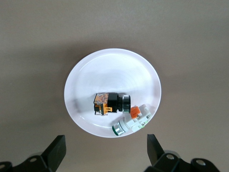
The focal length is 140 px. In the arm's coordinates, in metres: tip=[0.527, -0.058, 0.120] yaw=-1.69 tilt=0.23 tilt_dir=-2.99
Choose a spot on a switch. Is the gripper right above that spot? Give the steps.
Switch: at (109, 104)
Going straight down, the gripper lands at: (105, 104)
Error right in the image ~ 0.006 m
Error up in the image ~ -0.001 m
Image right, in the arm's axes = (cos(yaw), sin(yaw)) = (cos(-1.69), sin(-1.69)) = (-0.119, -0.993)
Image up, in the arm's axes = (-sin(yaw), cos(yaw)) = (0.993, -0.119)
Move = error right * image right + error up * image up = 0.006 * (-0.119, -0.993) + (-0.001) * (0.993, -0.119) = (-0.002, -0.006) m
Goal = tip + move = (0.527, -0.058) + (-0.002, -0.006) = (0.525, -0.064) m
Length of the move = sqrt((-0.002)**2 + (-0.006)**2) = 0.006 m
Lined up (within 0.02 m)? 0.006 < 0.02, so yes
